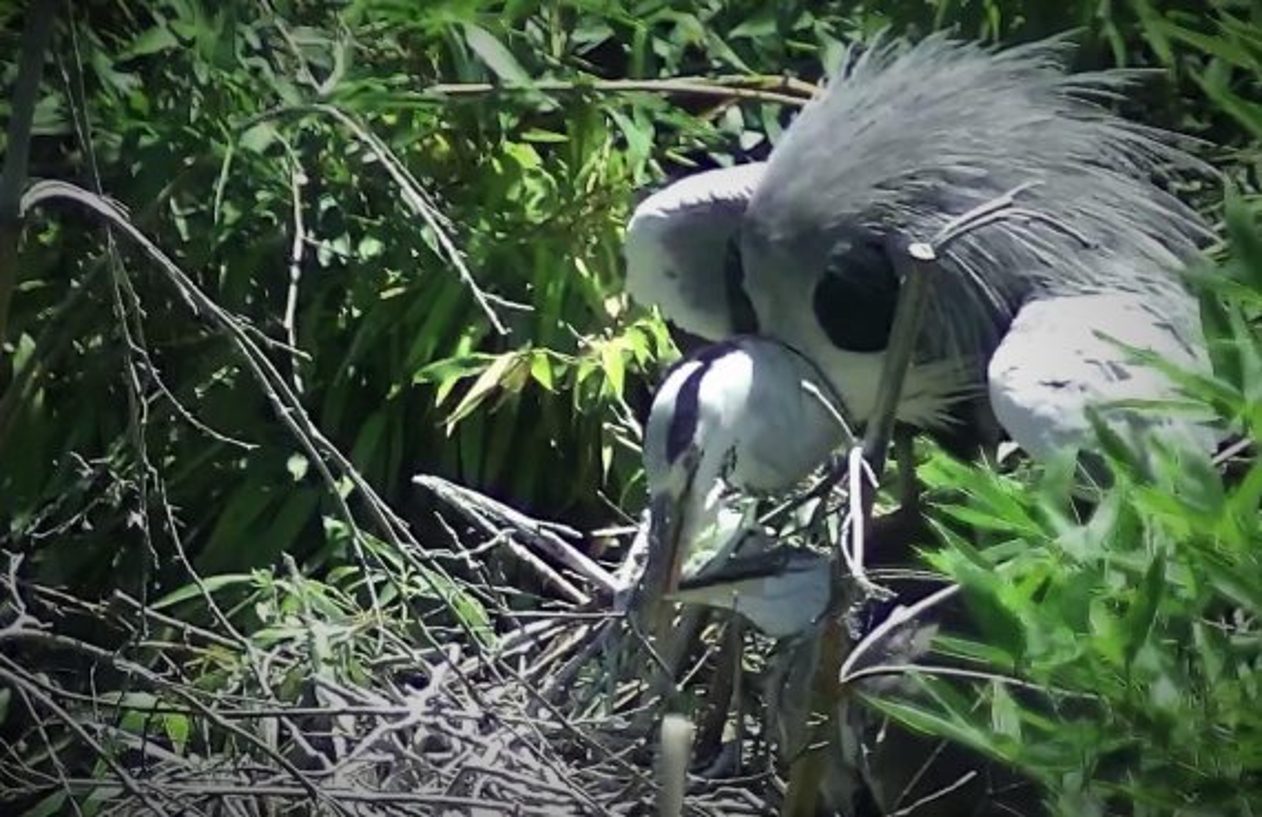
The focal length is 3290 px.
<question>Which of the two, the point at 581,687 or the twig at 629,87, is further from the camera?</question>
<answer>The twig at 629,87</answer>
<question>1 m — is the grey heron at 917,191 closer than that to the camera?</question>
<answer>No</answer>
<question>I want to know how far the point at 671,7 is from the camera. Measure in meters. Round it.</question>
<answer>2.79 m</answer>
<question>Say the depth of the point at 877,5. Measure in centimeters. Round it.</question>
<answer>278 cm</answer>
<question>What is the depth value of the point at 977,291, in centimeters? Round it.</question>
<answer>239 cm</answer>
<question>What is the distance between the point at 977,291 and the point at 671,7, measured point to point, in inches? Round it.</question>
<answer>21 in</answer>
